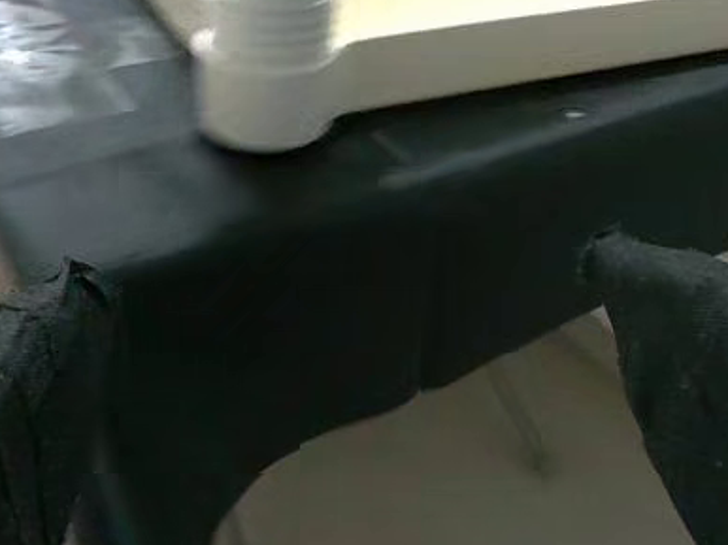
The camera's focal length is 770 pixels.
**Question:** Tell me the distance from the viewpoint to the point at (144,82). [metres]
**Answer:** Approximately 0.329m.

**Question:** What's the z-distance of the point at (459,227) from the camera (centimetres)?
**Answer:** It's about 30.5cm away.

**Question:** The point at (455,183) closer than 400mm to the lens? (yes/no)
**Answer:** Yes

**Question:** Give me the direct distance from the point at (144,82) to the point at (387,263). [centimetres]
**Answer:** Around 13.9cm.

